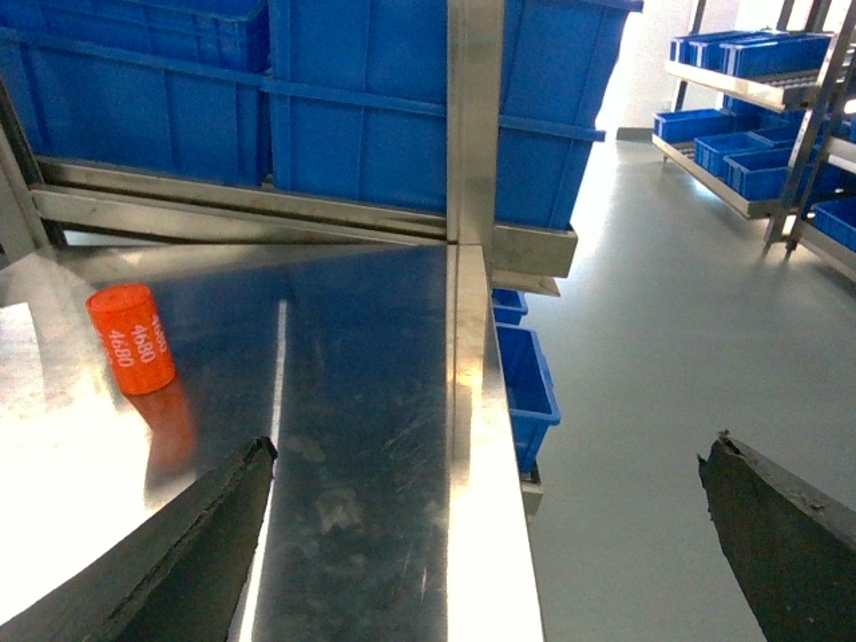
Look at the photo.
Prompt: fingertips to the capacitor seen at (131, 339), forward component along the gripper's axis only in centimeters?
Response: 29

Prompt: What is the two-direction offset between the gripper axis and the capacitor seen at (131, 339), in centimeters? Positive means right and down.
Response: -26, 15

